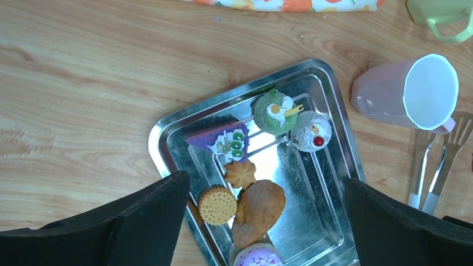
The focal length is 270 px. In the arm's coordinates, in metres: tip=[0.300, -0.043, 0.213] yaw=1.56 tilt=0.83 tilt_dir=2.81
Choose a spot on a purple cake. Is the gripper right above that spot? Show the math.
Purple cake: at (223, 141)
Going straight down, the gripper lands at: (220, 149)
Error right in the image: about 0.003 m
Error up in the image: about 0.009 m
Image right, in the arm's axes = (cos(yaw), sin(yaw)) = (cos(1.56), sin(1.56)) = (0.011, 1.000)
Image up, in the arm's axes = (-sin(yaw), cos(yaw)) = (-1.000, 0.011)
Move = error right * image right + error up * image up = 0.003 * (0.011, 1.000) + 0.009 * (-1.000, 0.011) = (-0.009, 0.003) m
Target = tip + move = (0.300, -0.043) + (-0.009, 0.003) = (0.291, -0.040) m
Distance to move = sqrt((-0.009)^2 + 0.003^2) = 0.009 m
Lined up (within 0.02 m)? 0.009 < 0.02, so yes
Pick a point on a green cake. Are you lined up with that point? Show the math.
Green cake: at (274, 126)
Going straight down, the gripper lands at: (220, 149)
Error right in the image: about 0.068 m
Error up in the image: about 0.027 m
Image right, in the arm's axes = (cos(yaw), sin(yaw)) = (cos(1.56), sin(1.56)) = (0.011, 1.000)
Image up, in the arm's axes = (-sin(yaw), cos(yaw)) = (-1.000, 0.011)
Move = error right * image right + error up * image up = 0.068 * (0.011, 1.000) + 0.027 * (-1.000, 0.011) = (-0.026, 0.068) m
Target = tip + move = (0.300, -0.043) + (-0.026, 0.068) = (0.274, 0.025) m
Distance to move = sqrt((-0.026)^2 + 0.068^2) = 0.073 m
Lined up (within 0.02 m)? 0.073 >= 0.02, so no
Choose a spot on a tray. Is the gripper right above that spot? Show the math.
Tray: at (309, 235)
Going straight down, the gripper lands at: (220, 149)
Error right in the image: about 0.142 m
Error up in the image: about -0.138 m
Image right, in the arm's axes = (cos(yaw), sin(yaw)) = (cos(1.56), sin(1.56)) = (0.011, 1.000)
Image up, in the arm's axes = (-sin(yaw), cos(yaw)) = (-1.000, 0.011)
Move = error right * image right + error up * image up = 0.142 * (0.011, 1.000) + (-0.138) * (-1.000, 0.011) = (0.140, 0.140) m
Target = tip + move = (0.300, -0.043) + (0.140, 0.140) = (0.440, 0.097) m
Distance to move = sqrt(0.140^2 + 0.140^2) = 0.198 m
Lined up (within 0.02 m)? 0.198 >= 0.02, so no
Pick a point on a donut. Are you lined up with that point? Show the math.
Donut: at (258, 263)
Going straight down, the gripper lands at: (220, 149)
Error right in the image: about 0.052 m
Error up in the image: about -0.154 m
Image right, in the arm's axes = (cos(yaw), sin(yaw)) = (cos(1.56), sin(1.56)) = (0.011, 1.000)
Image up, in the arm's axes = (-sin(yaw), cos(yaw)) = (-1.000, 0.011)
Move = error right * image right + error up * image up = 0.052 * (0.011, 1.000) + (-0.154) * (-1.000, 0.011) = (0.155, 0.050) m
Target = tip + move = (0.300, -0.043) + (0.155, 0.050) = (0.455, 0.007) m
Distance to move = sqrt(0.155^2 + 0.050^2) = 0.163 m
Lined up (within 0.02 m)? 0.163 >= 0.02, so no
